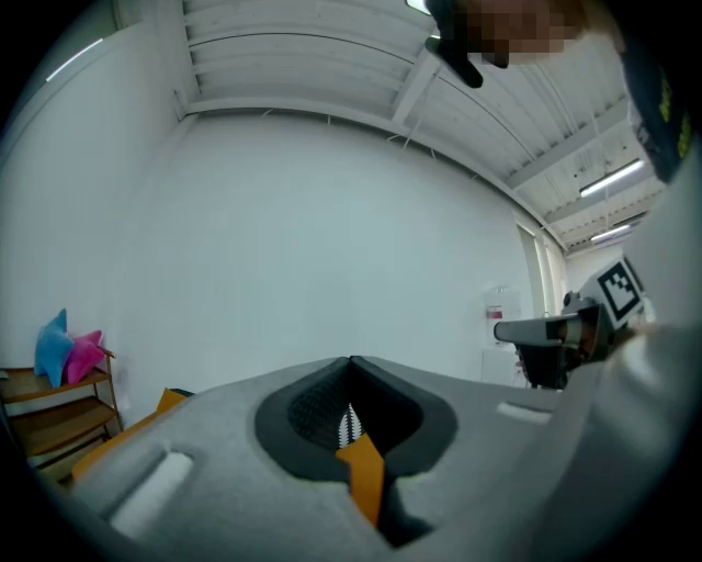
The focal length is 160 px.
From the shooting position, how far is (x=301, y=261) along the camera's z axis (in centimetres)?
84.8

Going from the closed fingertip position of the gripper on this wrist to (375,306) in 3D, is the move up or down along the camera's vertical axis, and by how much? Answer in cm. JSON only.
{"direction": "down", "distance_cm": 9.7}

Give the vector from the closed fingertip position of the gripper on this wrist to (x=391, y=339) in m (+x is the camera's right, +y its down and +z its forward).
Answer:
(0.216, 0.286, 0.783)

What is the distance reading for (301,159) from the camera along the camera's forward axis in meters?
0.98

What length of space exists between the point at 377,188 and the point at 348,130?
71.0cm

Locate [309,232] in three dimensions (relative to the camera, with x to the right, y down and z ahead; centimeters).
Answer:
(-23.4, -26.9, 89.3)

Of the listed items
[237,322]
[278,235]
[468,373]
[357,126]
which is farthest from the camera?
[357,126]

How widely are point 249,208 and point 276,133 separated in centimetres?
74.6

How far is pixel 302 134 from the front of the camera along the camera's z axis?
1.03 metres

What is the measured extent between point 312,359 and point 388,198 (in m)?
1.14

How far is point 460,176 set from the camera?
1.50m

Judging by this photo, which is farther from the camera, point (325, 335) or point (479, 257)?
point (479, 257)

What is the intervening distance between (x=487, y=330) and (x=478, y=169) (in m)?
1.74

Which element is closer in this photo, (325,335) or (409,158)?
(325,335)

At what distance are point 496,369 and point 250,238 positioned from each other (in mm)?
1873

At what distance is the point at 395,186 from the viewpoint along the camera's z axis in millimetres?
1150

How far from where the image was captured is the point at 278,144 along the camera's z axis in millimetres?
955

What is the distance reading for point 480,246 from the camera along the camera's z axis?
51.75 inches

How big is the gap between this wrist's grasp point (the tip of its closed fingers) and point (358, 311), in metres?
0.78

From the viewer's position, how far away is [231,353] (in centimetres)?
66.0

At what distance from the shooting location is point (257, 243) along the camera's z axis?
2.619 feet

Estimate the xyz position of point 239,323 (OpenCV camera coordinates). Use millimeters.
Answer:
(-543, 211, 701)

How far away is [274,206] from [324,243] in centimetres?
36.7

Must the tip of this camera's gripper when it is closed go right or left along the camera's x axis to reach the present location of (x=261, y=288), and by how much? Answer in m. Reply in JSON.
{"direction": "left", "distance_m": 0.456}

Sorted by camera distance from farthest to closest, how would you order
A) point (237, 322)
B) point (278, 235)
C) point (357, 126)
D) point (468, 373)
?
point (357, 126) > point (468, 373) > point (278, 235) > point (237, 322)

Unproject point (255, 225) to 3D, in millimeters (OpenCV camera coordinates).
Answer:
(-530, -300, 811)
